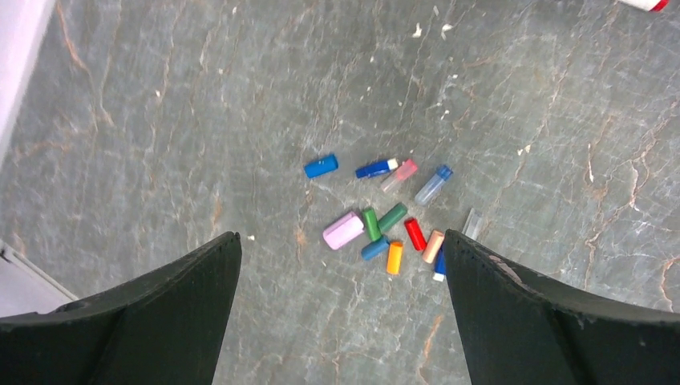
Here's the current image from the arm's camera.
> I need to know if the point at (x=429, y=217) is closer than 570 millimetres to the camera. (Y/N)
Y
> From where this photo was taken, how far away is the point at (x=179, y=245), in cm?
40.6
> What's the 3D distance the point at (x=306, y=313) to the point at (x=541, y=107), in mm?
313
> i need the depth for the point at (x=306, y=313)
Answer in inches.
15.4
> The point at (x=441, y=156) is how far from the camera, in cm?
32.5
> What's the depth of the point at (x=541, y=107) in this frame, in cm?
29.9
